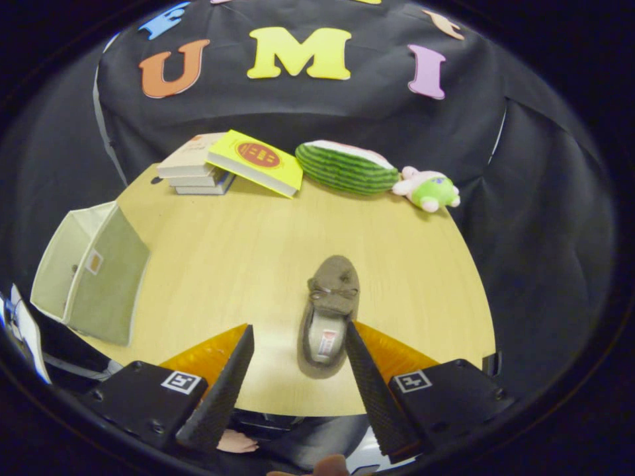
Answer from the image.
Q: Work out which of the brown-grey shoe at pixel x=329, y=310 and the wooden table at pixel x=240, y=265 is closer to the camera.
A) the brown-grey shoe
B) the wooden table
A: A) the brown-grey shoe
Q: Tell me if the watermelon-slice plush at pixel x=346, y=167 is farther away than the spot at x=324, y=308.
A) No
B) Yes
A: B) Yes
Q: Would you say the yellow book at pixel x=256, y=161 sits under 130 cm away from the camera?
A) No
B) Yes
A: B) Yes
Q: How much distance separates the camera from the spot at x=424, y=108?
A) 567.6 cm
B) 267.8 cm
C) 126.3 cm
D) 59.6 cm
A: D) 59.6 cm
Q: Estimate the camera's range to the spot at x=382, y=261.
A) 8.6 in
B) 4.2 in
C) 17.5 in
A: C) 17.5 in
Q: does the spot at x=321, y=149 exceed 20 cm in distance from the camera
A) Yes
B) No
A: A) Yes
